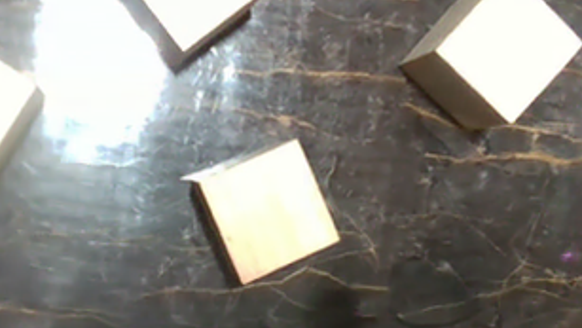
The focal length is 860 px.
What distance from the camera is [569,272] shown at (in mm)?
465

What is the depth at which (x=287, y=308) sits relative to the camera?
1.422 ft

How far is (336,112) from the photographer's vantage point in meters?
0.44

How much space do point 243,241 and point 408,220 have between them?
105 millimetres

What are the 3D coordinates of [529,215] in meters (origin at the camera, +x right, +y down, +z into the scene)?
(0.122, 0.027, 0.461)

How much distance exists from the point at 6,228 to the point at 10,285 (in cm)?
2.8

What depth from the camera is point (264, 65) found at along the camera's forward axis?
0.43 metres

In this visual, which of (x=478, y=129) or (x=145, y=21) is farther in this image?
(x=478, y=129)

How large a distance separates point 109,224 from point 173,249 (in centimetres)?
3.4

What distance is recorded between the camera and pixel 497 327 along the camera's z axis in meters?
0.46

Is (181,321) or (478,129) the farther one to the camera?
(478,129)

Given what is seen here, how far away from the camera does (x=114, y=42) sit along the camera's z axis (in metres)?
0.42

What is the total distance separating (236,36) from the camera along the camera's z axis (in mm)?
429

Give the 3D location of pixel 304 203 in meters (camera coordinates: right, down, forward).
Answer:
(0.006, 0.018, 0.385)

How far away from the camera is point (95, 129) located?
414mm

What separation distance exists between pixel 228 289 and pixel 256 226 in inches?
2.36

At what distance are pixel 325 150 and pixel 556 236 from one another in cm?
13.0

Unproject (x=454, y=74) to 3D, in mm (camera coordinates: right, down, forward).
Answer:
(74, -40, 406)

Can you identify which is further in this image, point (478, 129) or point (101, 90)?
point (478, 129)

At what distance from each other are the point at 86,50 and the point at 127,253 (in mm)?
102

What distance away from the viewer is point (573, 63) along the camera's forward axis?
18.34 inches
